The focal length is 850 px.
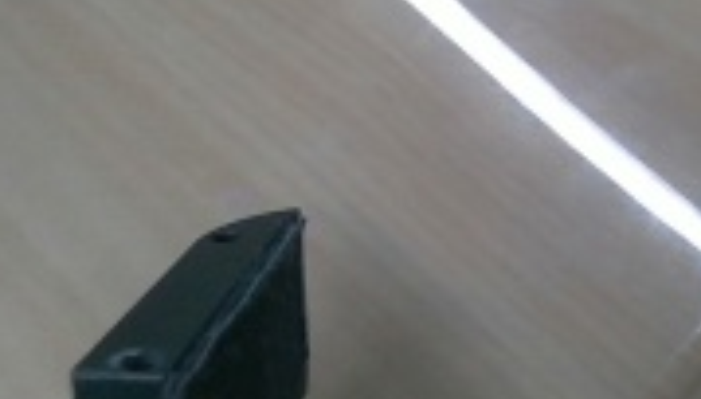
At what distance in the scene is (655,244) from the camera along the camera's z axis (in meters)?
0.112

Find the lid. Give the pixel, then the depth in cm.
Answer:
(256,33), 14.3 cm

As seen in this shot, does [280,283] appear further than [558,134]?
No

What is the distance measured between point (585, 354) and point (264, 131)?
0.195 feet

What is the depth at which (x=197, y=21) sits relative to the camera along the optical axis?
0.147 metres

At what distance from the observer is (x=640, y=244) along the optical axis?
0.112 m

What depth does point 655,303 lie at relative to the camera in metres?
0.108

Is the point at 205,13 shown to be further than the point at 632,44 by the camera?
Yes

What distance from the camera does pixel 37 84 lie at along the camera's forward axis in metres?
0.149

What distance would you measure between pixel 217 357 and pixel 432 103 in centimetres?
6.8

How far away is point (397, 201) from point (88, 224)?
47mm

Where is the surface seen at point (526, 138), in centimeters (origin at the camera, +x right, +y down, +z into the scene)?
(2.6, -0.9, 12.3)

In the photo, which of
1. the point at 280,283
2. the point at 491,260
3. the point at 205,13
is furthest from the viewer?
the point at 205,13

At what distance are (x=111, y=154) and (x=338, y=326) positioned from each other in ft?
0.155

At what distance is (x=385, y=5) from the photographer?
139 mm

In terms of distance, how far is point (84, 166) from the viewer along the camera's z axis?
5.51 inches

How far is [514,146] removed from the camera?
0.123 meters

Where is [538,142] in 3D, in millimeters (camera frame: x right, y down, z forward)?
(28, -8, 122)
